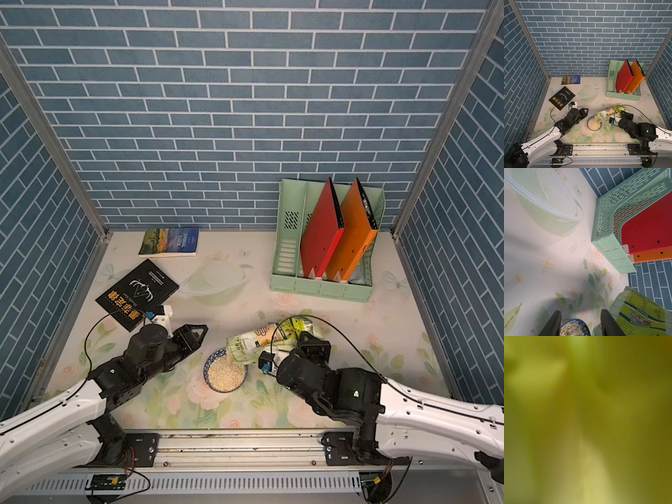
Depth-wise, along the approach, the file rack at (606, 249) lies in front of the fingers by 31 centimetres.
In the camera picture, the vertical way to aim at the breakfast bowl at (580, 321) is down.
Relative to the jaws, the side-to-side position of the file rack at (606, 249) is 11 centimetres to the right.
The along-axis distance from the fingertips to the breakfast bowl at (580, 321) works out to 5 centimetres.
